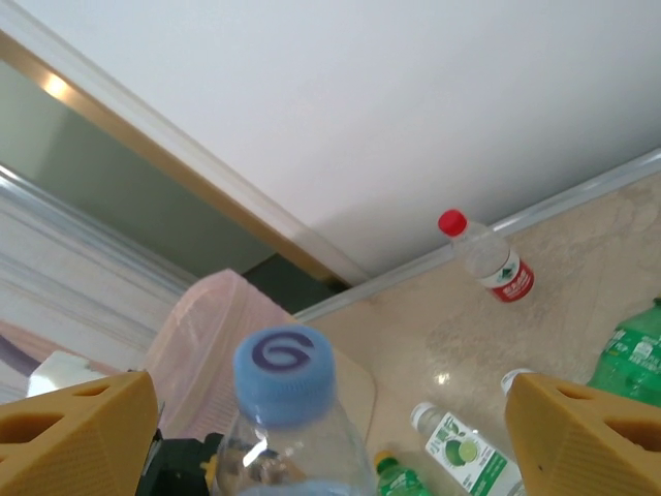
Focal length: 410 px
(1) Which side border of the image, right or left, has less space between it and the red-capped bottle at <488, 255>?
A) left
B) right
Solution: B
(2) If the photo is cropped starting at the upper edge, would the red-capped bottle at <488, 255> be removed before the white cap at <426, 405>?
A) yes
B) no
Solution: A
(3) Should the camera pan left to bring the red-capped bottle at <488, 255> to the centre of the shot?
A) yes
B) no
Solution: B
